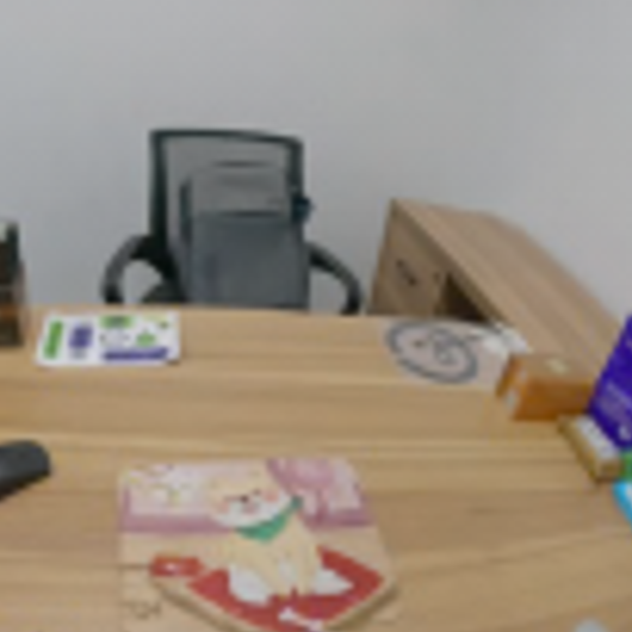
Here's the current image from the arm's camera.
* **the wooden cabinet located at (480, 275) depth (from camera) (m):** 1.2
* **farther from lens, the dark mouse located at (3, 474) or the black office chair located at (238, 226):** black office chair
* **the point at (356, 300)-the point at (412, 350) closer to camera:** point at (412, 350)
* **depth separation the point at (9, 579) to the point at (158, 238) (m):** 1.1
* **the point at (467, 158) z-depth (m):** 2.0
* **the point at (591, 164) distance from viewpoint (m):** 1.4
